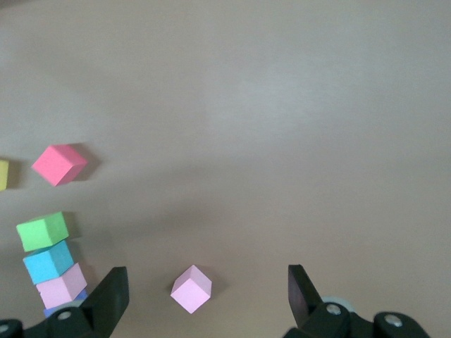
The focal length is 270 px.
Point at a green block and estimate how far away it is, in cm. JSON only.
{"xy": [41, 232], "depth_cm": 55.3}
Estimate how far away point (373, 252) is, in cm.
61.7
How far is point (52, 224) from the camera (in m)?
0.573
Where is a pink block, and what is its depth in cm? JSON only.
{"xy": [57, 291], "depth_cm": 56.7}
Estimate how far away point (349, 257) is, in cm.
61.9
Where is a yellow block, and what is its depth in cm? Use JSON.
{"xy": [3, 163], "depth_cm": 58.1}
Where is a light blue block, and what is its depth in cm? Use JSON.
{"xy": [47, 263], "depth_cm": 56.0}
